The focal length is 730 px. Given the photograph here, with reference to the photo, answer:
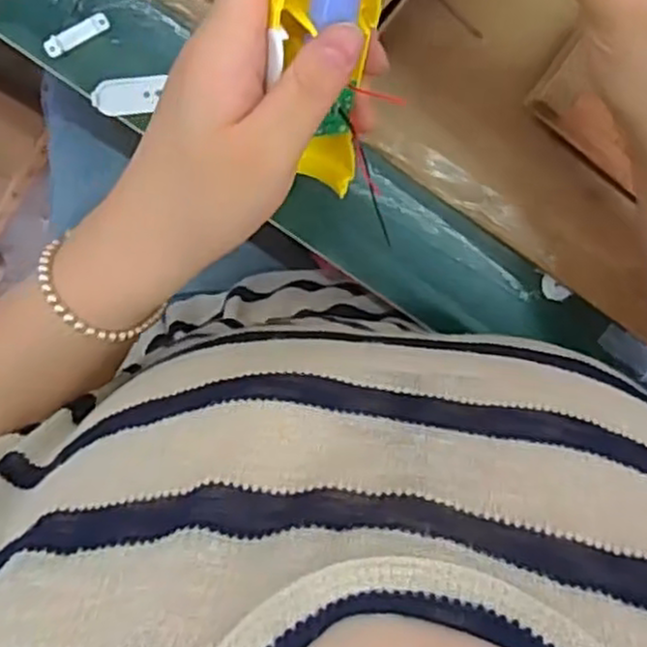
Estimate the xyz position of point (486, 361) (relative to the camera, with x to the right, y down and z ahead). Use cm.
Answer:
(6.4, 1.3, 28.2)

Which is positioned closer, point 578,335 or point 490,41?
point 490,41

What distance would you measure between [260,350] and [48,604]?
11.0cm

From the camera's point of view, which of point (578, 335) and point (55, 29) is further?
point (578, 335)

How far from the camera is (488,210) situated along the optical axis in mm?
432

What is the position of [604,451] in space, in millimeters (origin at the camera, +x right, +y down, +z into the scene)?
(95, 41, 245)

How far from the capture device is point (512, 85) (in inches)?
16.31

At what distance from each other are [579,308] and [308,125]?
262mm

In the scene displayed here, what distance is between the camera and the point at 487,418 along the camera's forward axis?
0.256m

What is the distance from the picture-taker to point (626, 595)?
0.207 metres

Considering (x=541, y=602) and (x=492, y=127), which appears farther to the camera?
(x=492, y=127)

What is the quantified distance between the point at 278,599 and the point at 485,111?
321 millimetres

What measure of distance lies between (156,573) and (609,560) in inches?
5.01

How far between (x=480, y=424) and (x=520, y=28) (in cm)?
25.7

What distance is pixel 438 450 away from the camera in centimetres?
24.3

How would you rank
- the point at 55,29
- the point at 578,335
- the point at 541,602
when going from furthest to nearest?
the point at 578,335, the point at 55,29, the point at 541,602

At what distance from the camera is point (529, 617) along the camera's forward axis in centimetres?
19.9

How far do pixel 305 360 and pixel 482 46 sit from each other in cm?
24.2

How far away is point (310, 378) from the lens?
26.5 centimetres

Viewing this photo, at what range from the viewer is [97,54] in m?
0.403

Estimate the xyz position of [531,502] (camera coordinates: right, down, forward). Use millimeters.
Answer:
(65, 53, 228)

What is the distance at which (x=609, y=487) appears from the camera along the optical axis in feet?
0.765

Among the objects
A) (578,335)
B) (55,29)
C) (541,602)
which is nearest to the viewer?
(541,602)
